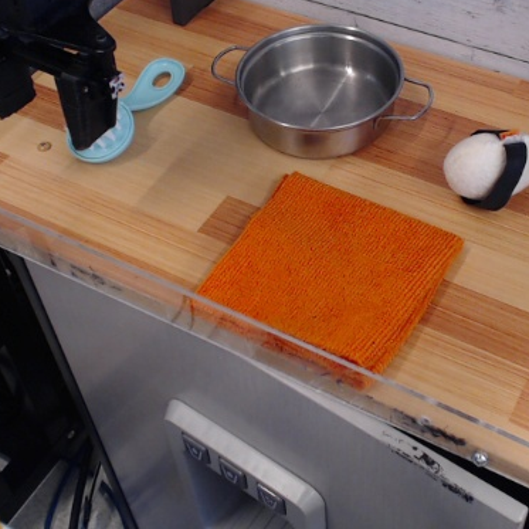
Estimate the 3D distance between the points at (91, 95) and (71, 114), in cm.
1.5
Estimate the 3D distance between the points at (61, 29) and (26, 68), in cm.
7.1
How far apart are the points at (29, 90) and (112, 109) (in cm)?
6.3
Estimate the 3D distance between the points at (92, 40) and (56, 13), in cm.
2.8
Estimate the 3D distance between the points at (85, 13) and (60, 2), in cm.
1.3
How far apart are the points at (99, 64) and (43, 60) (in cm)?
3.7
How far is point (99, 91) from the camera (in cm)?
41.3
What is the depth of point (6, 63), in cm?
45.0
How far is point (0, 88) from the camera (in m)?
0.45
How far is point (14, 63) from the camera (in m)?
0.46
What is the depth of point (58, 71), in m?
0.42
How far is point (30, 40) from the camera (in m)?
0.43
